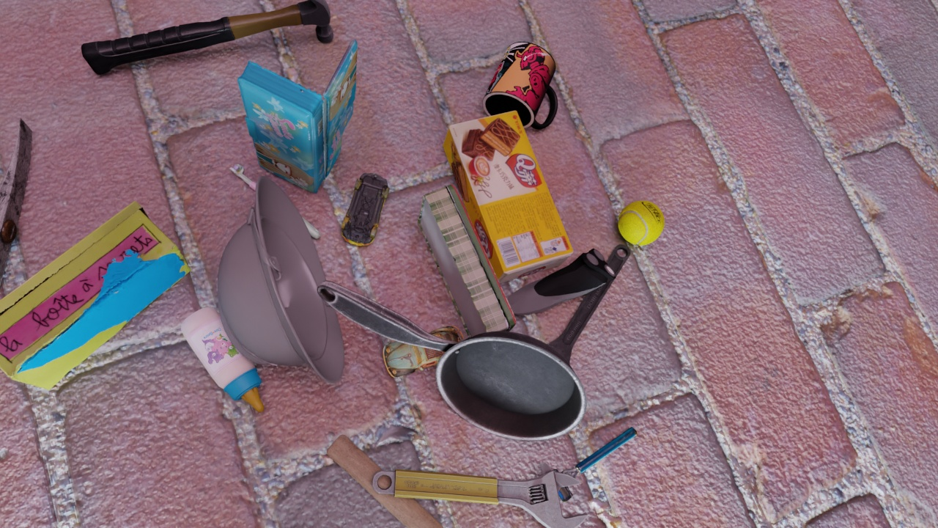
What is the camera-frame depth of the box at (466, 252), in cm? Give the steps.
Edge pixels: (430, 192), (494, 331)
True size parallel to the image plane ≈ 20.2 cm
Size in pixels = √((494 - 430)² + (331 - 192)²) = 153 px
Focal length ≈ 670 px
Distance from the camera = focal length · true size / size in pixels = 670 · 20.2 / 153 = 88.5 cm
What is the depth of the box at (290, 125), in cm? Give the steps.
Edge pixels: (353, 41), (311, 192)
True size parallel to the image plane ≈ 19.8 cm
Size in pixels = √((353 - 311)² + (192 - 41)²) = 157 px
Distance from the camera = focal length · true size / size in pixels = 670 · 19.8 / 157 = 84.5 cm
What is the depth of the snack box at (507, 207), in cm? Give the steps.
Edge pixels: (473, 119), (535, 270)
True size parallel to the image plane ≈ 23.4 cm
Size in pixels = √((535 - 473)² + (270 - 119)²) = 163 px
Distance from the camera = focal length · true size / size in pixels = 670 · 23.4 / 163 = 96.2 cm
